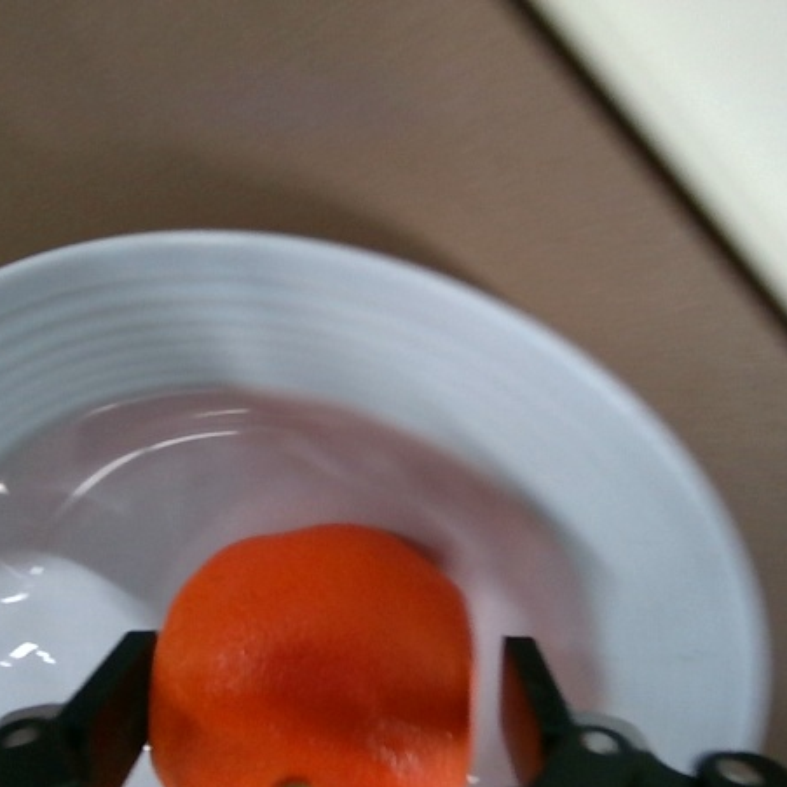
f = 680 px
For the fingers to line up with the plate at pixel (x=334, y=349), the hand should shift two millimetres right.
